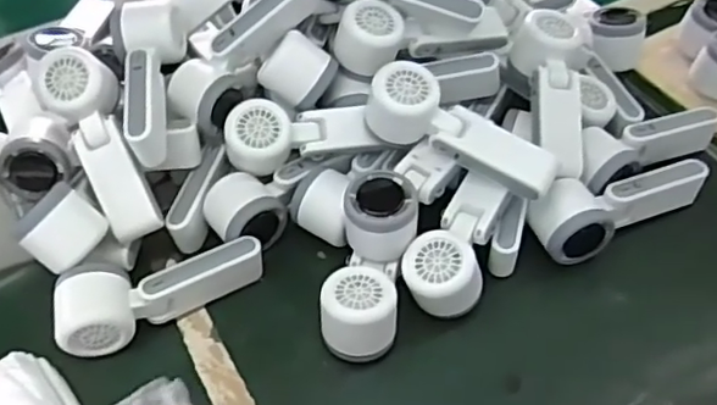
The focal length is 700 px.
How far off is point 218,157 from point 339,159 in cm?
11.0

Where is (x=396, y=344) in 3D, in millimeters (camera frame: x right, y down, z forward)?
(31, 113, 563)

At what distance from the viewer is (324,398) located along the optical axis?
21.18 inches

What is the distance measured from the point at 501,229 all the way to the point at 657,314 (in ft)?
0.483

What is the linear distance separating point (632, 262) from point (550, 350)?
11.6 centimetres

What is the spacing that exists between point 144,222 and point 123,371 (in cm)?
12.0

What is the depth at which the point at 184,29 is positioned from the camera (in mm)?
653

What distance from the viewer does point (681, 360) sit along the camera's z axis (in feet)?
1.848

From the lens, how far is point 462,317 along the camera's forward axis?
22.66 inches

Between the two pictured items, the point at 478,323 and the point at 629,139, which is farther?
the point at 629,139

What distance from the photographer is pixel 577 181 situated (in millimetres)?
608

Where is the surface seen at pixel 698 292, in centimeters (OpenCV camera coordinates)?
(28.4, 7.5, 59.3)

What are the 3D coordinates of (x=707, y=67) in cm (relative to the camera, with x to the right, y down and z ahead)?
(35.8, -13.8, 72.6)

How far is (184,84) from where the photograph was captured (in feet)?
2.031

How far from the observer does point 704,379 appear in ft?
1.805

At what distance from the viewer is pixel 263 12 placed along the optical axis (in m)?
0.604

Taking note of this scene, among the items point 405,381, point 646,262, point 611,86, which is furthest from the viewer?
point 611,86

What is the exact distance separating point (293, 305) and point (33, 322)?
21.8 cm

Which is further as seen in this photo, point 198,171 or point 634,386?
point 198,171

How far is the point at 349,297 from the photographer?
532 millimetres

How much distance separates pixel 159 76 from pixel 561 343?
0.410 m

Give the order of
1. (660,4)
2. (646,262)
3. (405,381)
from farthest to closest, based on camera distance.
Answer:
1. (660,4)
2. (646,262)
3. (405,381)

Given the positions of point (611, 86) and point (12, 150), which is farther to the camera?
point (611, 86)
